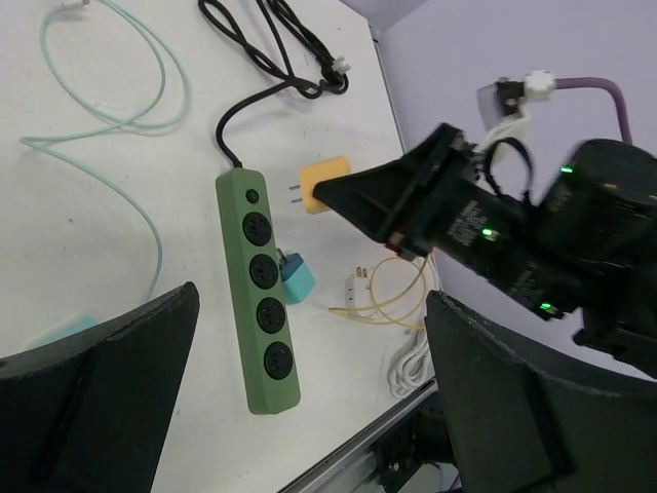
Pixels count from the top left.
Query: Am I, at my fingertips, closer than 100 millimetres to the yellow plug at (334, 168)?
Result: No.
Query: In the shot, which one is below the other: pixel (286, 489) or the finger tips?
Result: Pixel (286, 489).
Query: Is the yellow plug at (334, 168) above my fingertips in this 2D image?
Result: Yes.
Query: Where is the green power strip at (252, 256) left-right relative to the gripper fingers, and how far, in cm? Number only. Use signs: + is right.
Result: -7.2
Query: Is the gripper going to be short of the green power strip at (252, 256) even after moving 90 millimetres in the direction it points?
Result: Yes.
